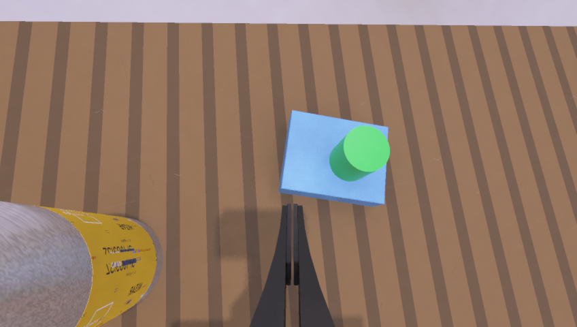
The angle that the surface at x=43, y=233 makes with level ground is 60 degrees.
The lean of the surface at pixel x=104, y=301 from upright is 0 degrees.
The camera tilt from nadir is 15 degrees.
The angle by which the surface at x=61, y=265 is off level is 60 degrees.
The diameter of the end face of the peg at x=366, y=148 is 3.1 cm.
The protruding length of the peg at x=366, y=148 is 3.6 cm.
